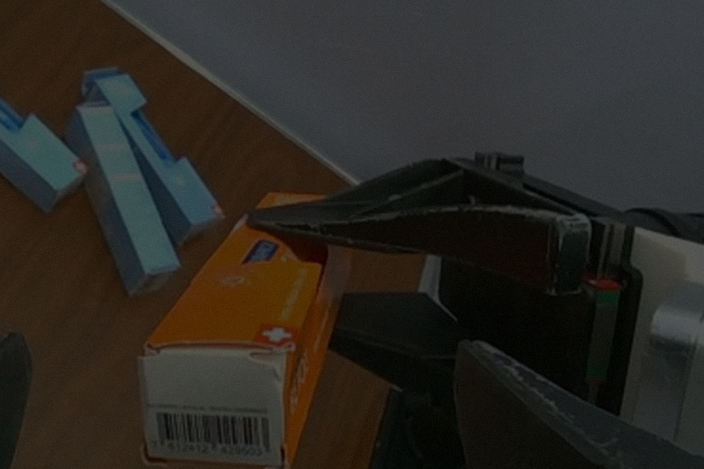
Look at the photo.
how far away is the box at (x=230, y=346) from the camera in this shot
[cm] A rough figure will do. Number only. 17
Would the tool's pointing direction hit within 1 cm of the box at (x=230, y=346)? No.
